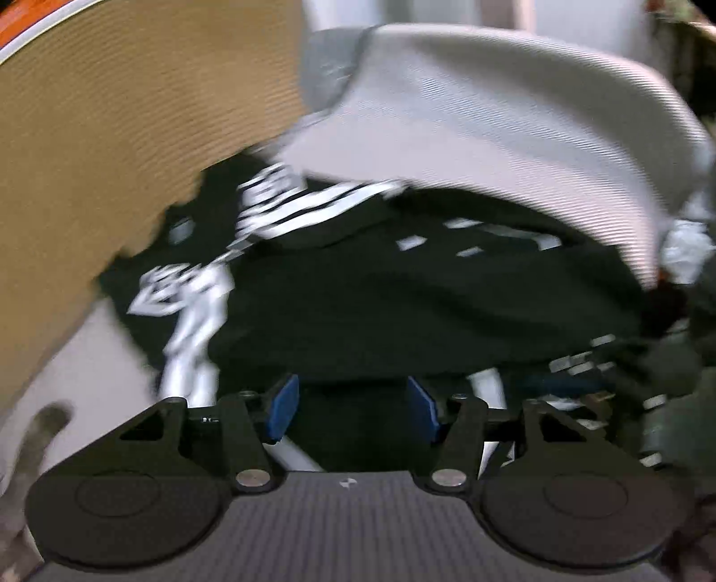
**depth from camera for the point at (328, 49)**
around 20.0 inches

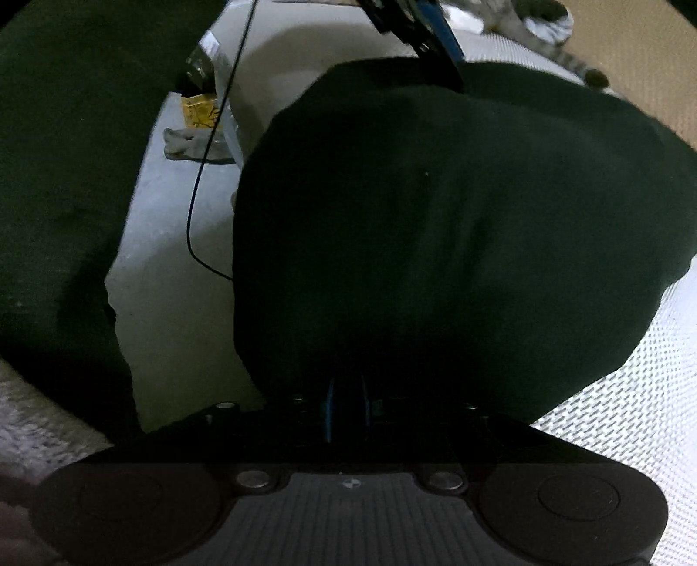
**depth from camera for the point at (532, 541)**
around 1.5 inches

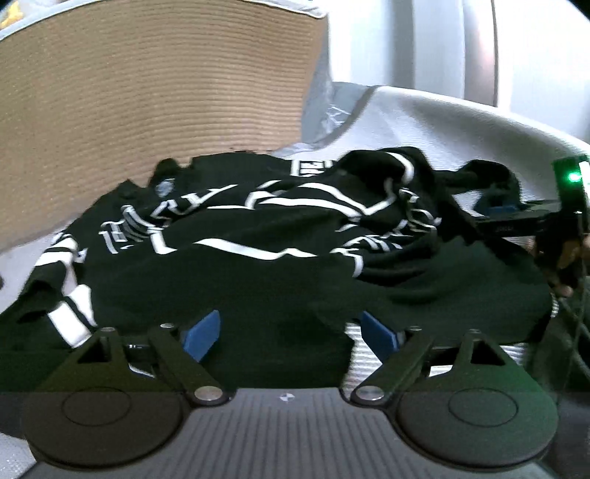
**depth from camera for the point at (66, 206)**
around 13.4 inches

